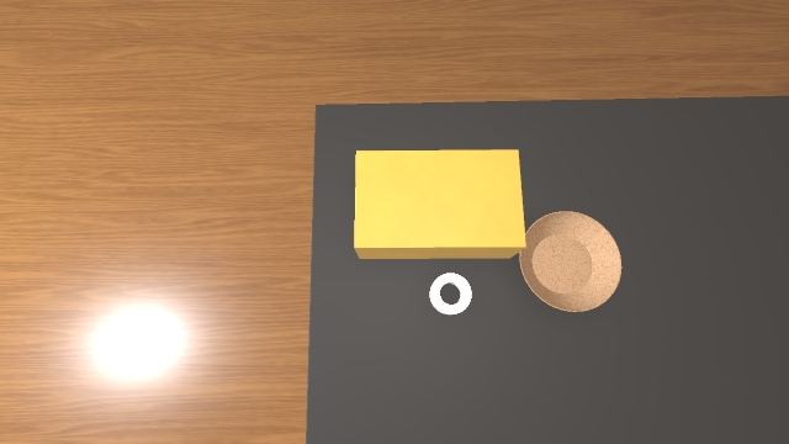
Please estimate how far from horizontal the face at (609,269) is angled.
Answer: 51°.
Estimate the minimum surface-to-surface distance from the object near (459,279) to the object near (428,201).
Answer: 2.4 cm.
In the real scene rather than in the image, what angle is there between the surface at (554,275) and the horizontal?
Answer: 0°.
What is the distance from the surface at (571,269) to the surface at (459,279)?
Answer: 17.0 cm.
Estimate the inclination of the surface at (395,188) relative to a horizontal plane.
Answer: 0°.
